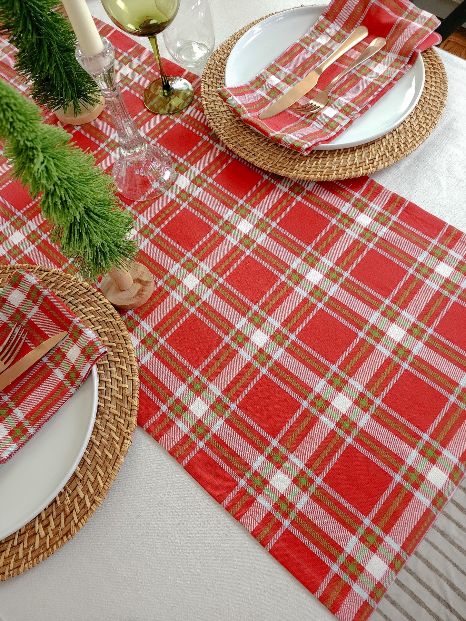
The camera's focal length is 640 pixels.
> What's the distance from my viewpoint to the round rattan charger near (322, 158) in millimeters? Just the number.
817
> Distance of the white ceramic dinner plate near (292, 30) from the lens in millimeters? Just the number.
918
> the camera and the gold fork near (324, 95) more than 500 millimeters apart? True or false?
true
> Of the two, point (205, 212) and point (146, 487), which is closest to the camera?
point (146, 487)
